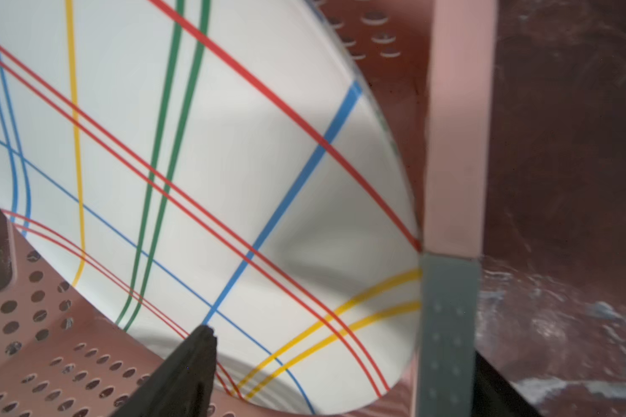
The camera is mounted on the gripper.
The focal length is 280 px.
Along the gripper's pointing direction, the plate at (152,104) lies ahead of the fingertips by 2.3 centimeters.
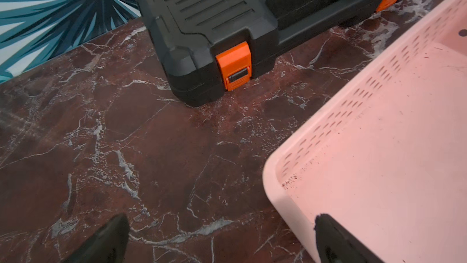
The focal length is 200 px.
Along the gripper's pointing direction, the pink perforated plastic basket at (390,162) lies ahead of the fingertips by 8.4 centimeters.
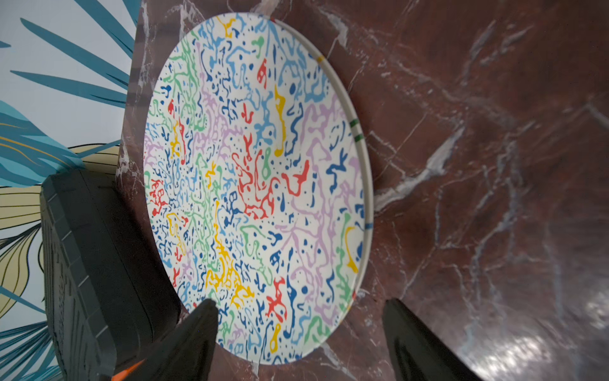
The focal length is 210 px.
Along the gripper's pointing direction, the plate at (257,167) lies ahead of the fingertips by 8.8 centimeters.
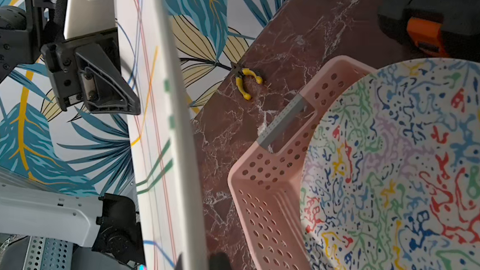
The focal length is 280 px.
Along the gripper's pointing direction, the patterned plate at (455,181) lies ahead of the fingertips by 10.4 centimeters.
